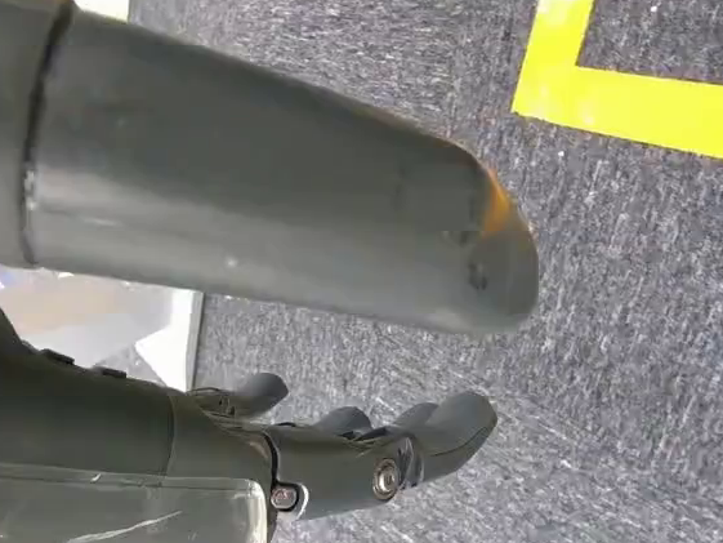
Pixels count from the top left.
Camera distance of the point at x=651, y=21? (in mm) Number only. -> 499
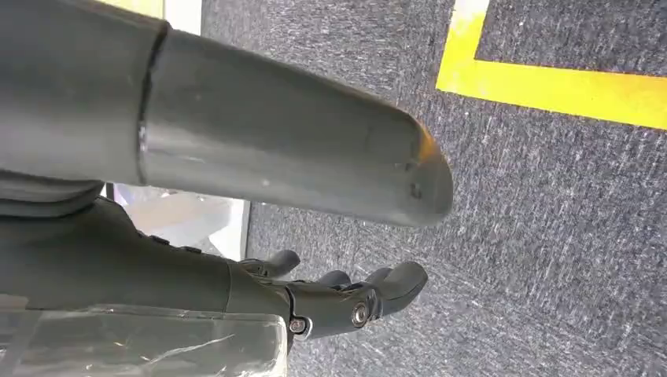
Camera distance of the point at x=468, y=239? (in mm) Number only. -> 583
